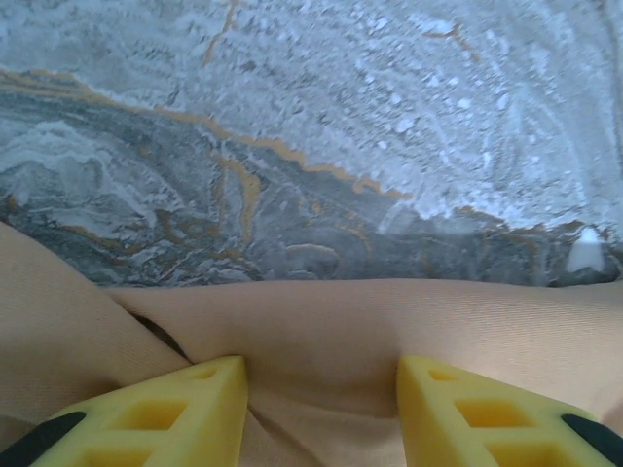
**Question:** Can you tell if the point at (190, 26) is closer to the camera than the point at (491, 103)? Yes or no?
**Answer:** yes

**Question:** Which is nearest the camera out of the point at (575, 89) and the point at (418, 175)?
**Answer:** the point at (418, 175)

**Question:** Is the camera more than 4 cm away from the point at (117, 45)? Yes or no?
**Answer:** yes

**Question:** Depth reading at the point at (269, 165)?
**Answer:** approximately 9.6 cm

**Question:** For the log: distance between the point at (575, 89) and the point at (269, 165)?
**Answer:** approximately 11.4 cm

